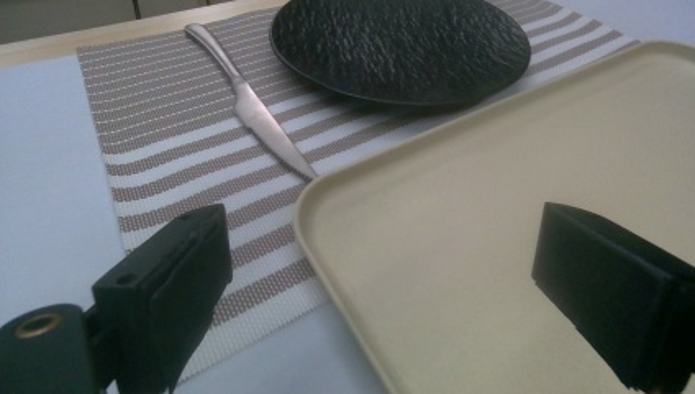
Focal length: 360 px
Tell me the distance between the camera and the spot at pixel (327,82). (Unit: centimeters) Answer in JSON. -> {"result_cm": 23.9}
Is the spot at pixel (207,256) located more distant from the camera compared to the spot at pixel (231,237)? Answer in JSON. -> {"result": false}
what is distance between the spot at pixel (364,225) and the spot at pixel (413,233)
(Unit: centimeters) Answer in JSON. -> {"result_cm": 2.6}
